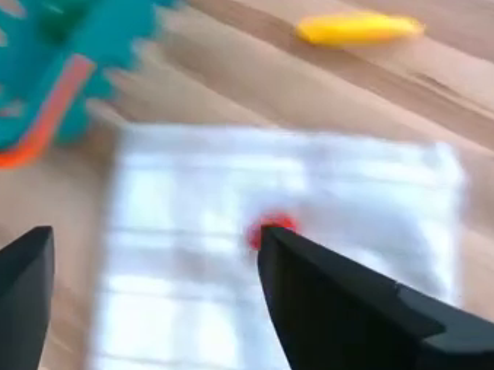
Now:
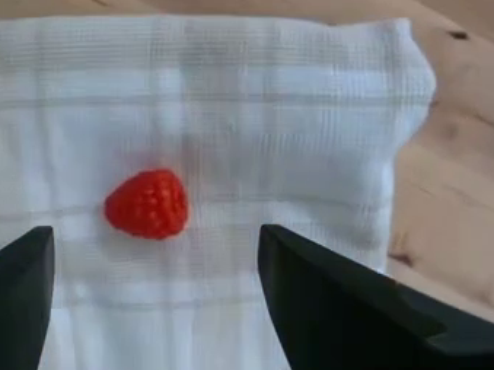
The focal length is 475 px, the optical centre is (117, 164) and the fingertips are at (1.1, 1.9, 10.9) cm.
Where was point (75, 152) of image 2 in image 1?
[235, 201]
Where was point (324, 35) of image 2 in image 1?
[388, 146]
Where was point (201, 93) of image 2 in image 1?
[313, 174]
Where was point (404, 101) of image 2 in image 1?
[439, 186]
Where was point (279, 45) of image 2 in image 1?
[359, 150]
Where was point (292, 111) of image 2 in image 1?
[368, 188]
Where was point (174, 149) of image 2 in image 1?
[295, 205]
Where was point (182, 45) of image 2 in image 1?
[302, 147]
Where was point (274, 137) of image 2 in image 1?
[358, 203]
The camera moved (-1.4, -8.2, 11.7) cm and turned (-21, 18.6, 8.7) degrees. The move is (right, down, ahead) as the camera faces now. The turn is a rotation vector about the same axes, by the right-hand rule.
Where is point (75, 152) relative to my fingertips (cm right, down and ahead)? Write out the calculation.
Match in image 1: (235, 201)
Lens distortion: small
With the camera's turn undone = (235, 201) rotated by (21, -18.6, -8.7) degrees = (70, 16)
Shift in y = 16 - 152 = -136 px
Pixels from centre = 16 - 164 = -148 px
Depth = (focal length * move down - pixels from centre * move ahead) / shift = (475 * (-8.2) - (-148) * 11.7) / (-136) = (-3895 - (-1731.6)) / (-136) = -2163.4 / (-136) = 15.9 cm
Right of the camera = (x - centre x) * depth / focal length = (75 - 117) * 15.9 / 475 = -1.4 cm
Down from the camera = (y - centre y) * depth / focal length = (152 - 164) * 15.9 / 475 = -0.4 cm
Offset = (right, down, depth) - fingertips = (-1.4, -0.4, 15.9) - (1.1, 1.9, 10.9) = (-2.5, -2.3, 5.0) cm
If I closed now, would that point be between the fingertips? no
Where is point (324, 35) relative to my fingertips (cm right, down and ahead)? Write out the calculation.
Match in image 1: (388, 146)
Lens distortion: small
With the camera's turn undone = (388, 146) rotated by (21, -18.6, -8.7) degrees = (206, -56)
Shift in x = 206 - 324 = -118 px
Pixels from centre = 206 - 117 = 89 px
Depth = (focal length * move right - pixels from centre * move ahead) / shift = (475 * (-1.4) - 89 * 11.7) / (-118) = (-665 - 1041.3) / (-118) = -1706.3 / (-118) = 14.5 cm
Right of the camera = (x - centre x) * depth / focal length = (324 - 117) * 14.5 / 475 = 6.3 cm
Down from the camera = (y - centre y) * depth / focal length = (35 - 164) * 14.5 / 475 = -3.9 cm
Offset = (right, down, depth) - fingertips = (6.3, -3.9, 14.5) - (1.1, 1.9, 10.9) = (5.2, -5.8, 3.6) cm
If I closed now, would that point be between the fingertips? no
